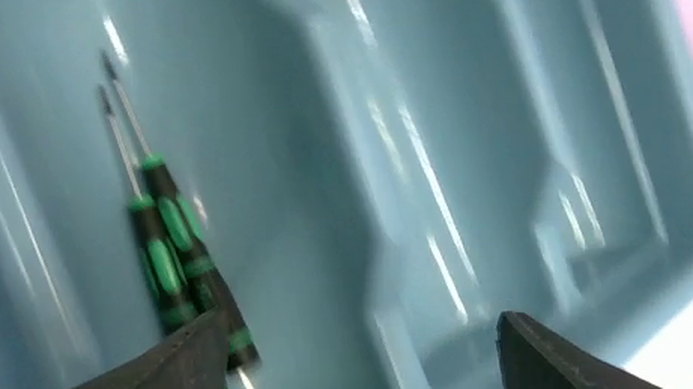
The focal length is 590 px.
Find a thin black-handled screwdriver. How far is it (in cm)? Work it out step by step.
Pixel: (209, 290)
Opposite edges: (100, 54), (244, 365)
Apparent span = sqrt((244 - 100)^2 + (365 - 54)^2) = 343 px
Real span ≈ 14.2 cm
Distance = focal length * real span / apparent span = 590 * 14.2 / 343 = 24.4 cm
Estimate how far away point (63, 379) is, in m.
0.172
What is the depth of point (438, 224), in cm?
33.5
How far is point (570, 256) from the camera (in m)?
0.393
